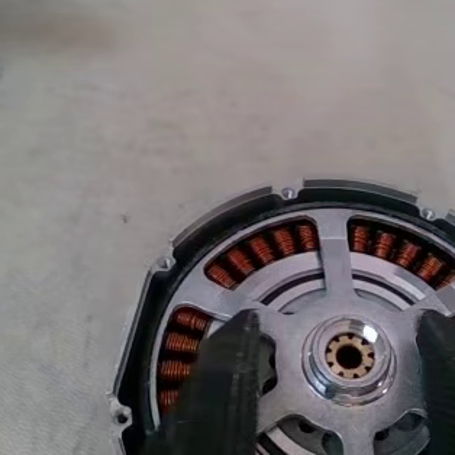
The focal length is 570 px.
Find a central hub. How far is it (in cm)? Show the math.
Pixel: (348, 365)
Endpoints: (305, 361), (393, 361)
Span in the image = 393 − 305 = 88 px
Real span ≈ 1.5 cm
Distance from the camera = focal length × real span / span in the image = 570 × 1.5 / 88 = 9.7 cm
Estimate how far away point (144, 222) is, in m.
0.159
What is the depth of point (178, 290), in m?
0.103
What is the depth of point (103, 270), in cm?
15.0
